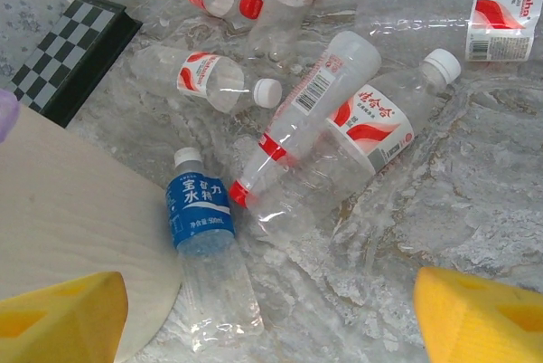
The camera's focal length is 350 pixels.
Input: Rotate this image 180 degrees: would the blue-labelled bottle at (x=198, y=208) then appear higher than the barcode label at (x=314, y=91)?
[A] no [B] yes
Output: B
Input: To drag the blue-labelled bottle at (x=198, y=208) away from the barcode label at (x=314, y=91), should I pull it rightward in the picture?
[A] no [B] yes
Output: A
Input: Moving a pointer leftward across the image, is the barcode label at (x=314, y=91) reached after the blue-labelled bottle at (x=198, y=208)?
[A] yes [B] no
Output: B
